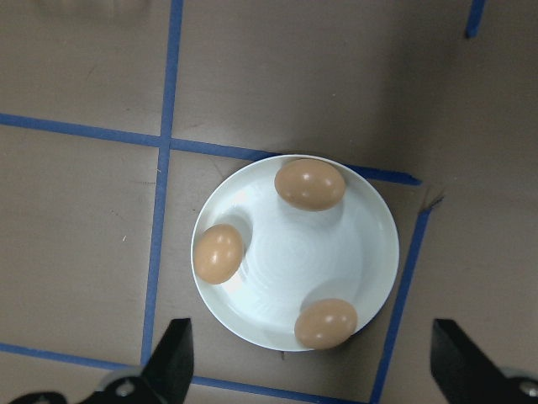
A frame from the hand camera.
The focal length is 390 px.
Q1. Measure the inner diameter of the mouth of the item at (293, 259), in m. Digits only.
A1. 0.176

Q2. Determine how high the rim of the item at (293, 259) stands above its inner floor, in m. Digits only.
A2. 0.015

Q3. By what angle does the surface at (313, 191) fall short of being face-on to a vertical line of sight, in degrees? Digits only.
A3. 1

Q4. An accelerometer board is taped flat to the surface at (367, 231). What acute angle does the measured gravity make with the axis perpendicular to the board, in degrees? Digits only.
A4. 13

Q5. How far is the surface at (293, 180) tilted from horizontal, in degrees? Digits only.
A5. 22

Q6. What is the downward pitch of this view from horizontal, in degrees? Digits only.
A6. 76

